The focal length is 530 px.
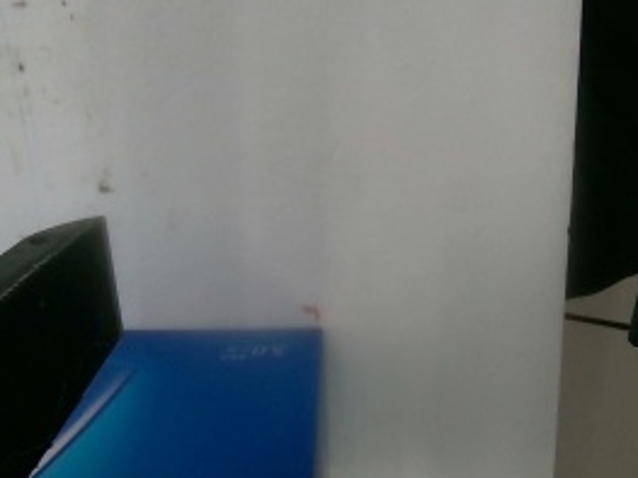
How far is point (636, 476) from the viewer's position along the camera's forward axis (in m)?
1.08

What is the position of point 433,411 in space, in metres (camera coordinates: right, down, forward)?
(0.068, 0.103, 0.318)

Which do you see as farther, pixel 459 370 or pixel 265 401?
pixel 459 370

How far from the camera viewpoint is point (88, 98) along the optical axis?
276 millimetres

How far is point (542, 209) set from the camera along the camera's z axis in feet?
0.93

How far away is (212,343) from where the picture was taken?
291 mm

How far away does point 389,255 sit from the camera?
29.4cm

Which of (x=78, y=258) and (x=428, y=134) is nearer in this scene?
(x=78, y=258)

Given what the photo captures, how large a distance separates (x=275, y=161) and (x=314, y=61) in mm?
56

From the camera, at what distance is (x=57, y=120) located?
0.917 ft

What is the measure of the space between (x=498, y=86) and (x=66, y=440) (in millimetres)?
255

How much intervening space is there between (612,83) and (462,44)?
0.17 m

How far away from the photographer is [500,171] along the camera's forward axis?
27.9cm

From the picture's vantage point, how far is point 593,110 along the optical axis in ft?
1.23

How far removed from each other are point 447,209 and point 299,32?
122 millimetres

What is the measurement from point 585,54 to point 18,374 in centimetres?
41.7

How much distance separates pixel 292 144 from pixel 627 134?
0.25m

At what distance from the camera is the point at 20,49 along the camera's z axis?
0.27 metres

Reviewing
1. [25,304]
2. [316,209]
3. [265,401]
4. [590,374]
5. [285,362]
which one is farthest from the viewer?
[590,374]

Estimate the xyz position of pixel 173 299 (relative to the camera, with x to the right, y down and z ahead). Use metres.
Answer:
(-0.084, 0.035, 0.305)

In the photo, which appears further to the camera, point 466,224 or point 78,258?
point 466,224

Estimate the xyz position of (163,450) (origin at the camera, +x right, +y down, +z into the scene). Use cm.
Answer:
(-5.9, 8.1, 20.3)

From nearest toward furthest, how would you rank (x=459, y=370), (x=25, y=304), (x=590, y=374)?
(x=25, y=304), (x=459, y=370), (x=590, y=374)
